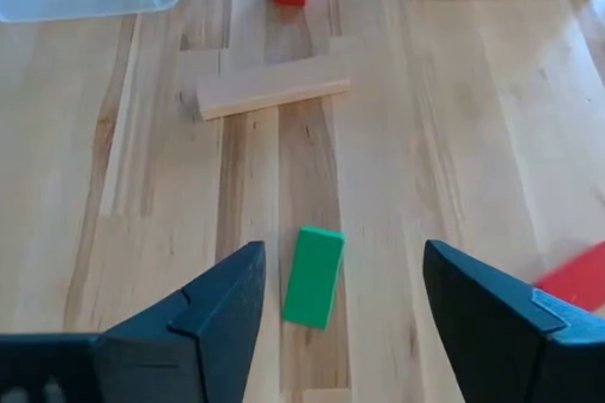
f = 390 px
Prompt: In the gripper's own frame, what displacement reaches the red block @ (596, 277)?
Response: right: 17.1 centimetres, down: 8.3 centimetres, forward: 11.4 centimetres

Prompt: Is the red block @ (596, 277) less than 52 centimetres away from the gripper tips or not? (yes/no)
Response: yes

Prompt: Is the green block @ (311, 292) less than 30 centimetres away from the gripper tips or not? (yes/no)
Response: yes

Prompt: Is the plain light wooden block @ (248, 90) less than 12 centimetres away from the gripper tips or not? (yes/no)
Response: no

